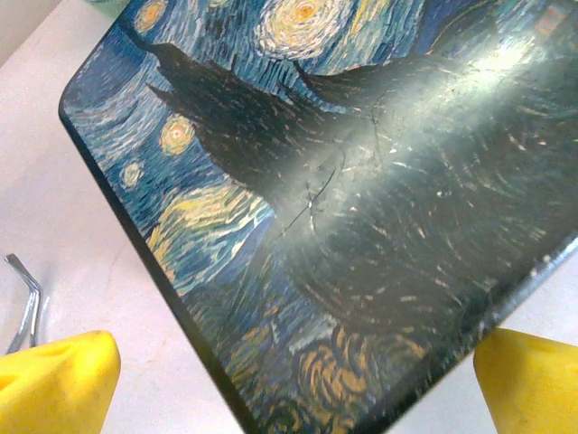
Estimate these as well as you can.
Which side would I find the lid at (x=361, y=199) on relative to my fingers, left or right? Answer: Right
Homework: in the wrist camera image, how far above or below the gripper axis is the lid at (x=361, y=199)? Answer: Up by 0.039 meters
In the direction the gripper is pointing, how far off is the lid at (x=361, y=199)? Answer: 0.009 meters
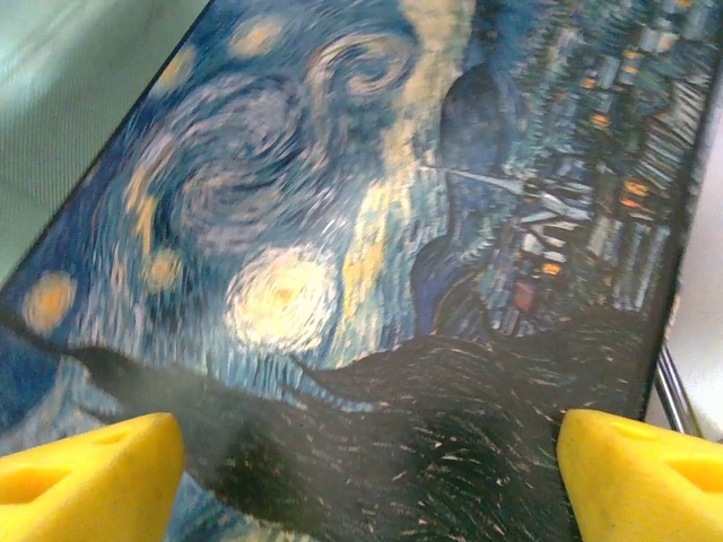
Homework: in the wrist camera image, how far above or below the gripper axis is the box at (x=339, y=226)? Answer: Up by 0.029 meters
In the direction the gripper is pointing, how far off is the box? Answer: 0.049 meters
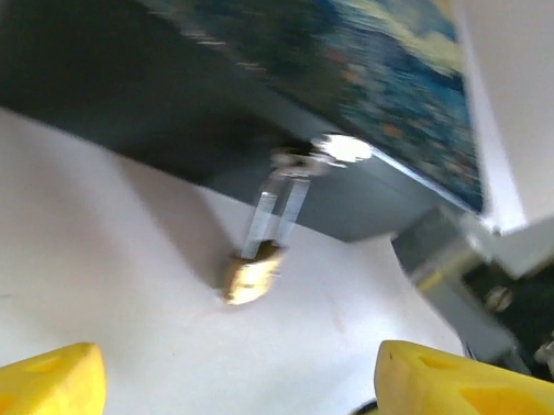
Homework: in the wrist camera image, how far above or below the gripper axis is the latch at (x=336, y=147)? Answer: Up by 0.019 meters
In the direction the gripper is pointing, how far off is the latch at (x=336, y=147)? Answer: 0.090 meters
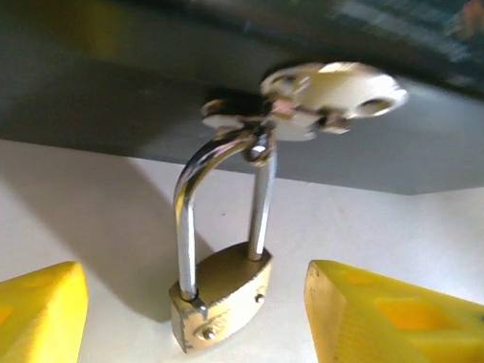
Homework: in the wrist camera image, how far above or below the gripper axis is the small brass padlock at (x=222, y=299)? Answer: Down by 0.005 meters
